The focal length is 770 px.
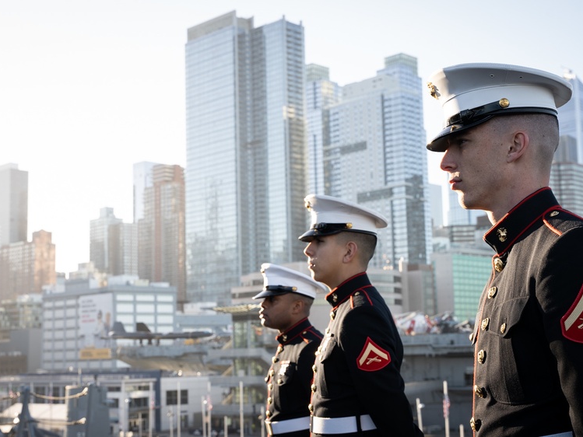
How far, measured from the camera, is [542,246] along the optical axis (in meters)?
2.76

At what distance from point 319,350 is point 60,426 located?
24.5m

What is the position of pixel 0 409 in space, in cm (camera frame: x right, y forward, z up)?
(-2896, 7666, -1901)

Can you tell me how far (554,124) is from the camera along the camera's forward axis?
10.1 ft

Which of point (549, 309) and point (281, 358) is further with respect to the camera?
point (281, 358)

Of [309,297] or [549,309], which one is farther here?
[309,297]

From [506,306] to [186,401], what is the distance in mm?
73435

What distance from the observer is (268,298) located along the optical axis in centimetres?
817

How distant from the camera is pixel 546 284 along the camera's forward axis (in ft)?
8.64

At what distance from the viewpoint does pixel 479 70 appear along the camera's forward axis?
122 inches

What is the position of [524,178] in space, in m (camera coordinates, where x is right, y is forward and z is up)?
(0.91, 3.03, 0.16)

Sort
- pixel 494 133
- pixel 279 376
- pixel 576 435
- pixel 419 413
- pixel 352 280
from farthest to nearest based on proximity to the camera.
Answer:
1. pixel 419 413
2. pixel 279 376
3. pixel 352 280
4. pixel 494 133
5. pixel 576 435

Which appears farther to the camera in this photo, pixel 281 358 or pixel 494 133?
pixel 281 358

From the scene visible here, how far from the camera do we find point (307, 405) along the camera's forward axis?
696cm

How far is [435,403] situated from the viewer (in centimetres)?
4298

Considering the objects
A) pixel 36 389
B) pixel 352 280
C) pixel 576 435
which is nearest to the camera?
pixel 576 435

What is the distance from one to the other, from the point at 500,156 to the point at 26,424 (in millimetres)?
21626

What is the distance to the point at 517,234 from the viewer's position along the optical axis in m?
3.00

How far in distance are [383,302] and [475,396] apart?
101 inches

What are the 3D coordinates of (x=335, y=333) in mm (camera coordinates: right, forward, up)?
(312, 5516, -822)

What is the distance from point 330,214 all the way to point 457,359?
40.8m

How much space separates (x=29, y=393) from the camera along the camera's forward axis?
2206cm

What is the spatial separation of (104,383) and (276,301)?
62909 millimetres
